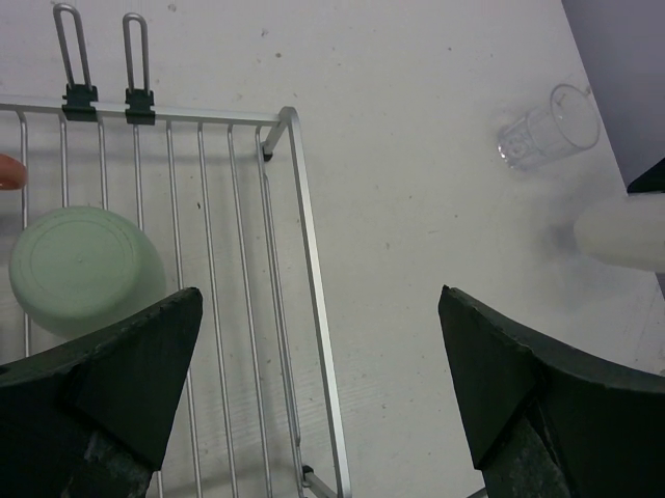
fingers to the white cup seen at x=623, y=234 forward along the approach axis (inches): 8.2
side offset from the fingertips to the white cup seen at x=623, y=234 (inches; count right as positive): 12.0
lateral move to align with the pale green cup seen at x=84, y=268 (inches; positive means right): -4.2
